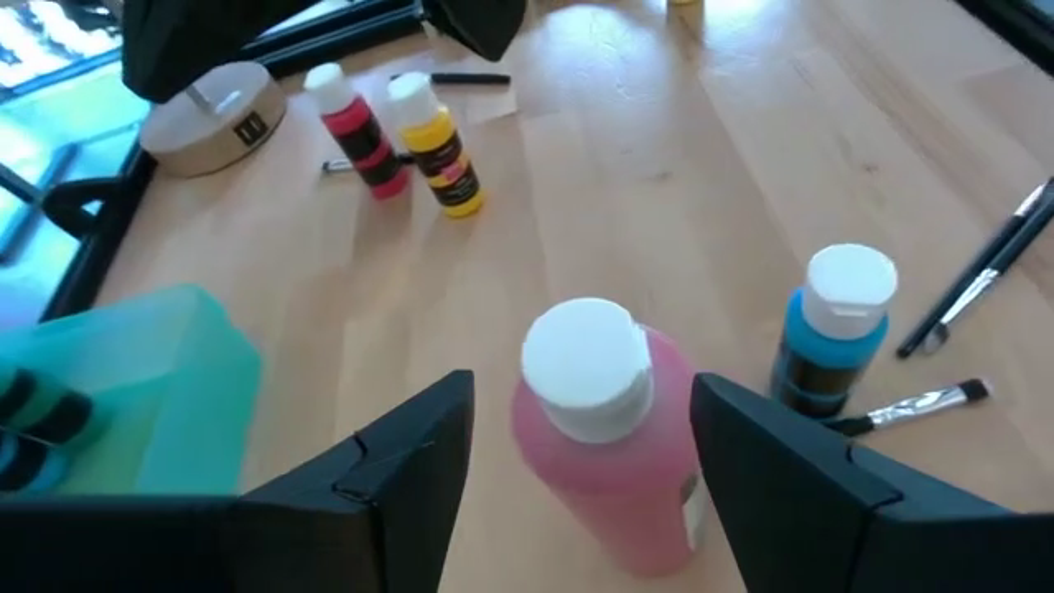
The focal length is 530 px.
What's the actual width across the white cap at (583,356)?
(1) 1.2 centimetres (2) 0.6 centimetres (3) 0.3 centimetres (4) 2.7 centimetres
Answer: (4) 2.7 centimetres
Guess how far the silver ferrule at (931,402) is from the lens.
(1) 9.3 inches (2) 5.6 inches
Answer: (1) 9.3 inches
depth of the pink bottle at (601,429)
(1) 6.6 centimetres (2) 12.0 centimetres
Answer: (2) 12.0 centimetres
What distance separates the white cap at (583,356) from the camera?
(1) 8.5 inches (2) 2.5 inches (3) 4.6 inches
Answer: (3) 4.6 inches
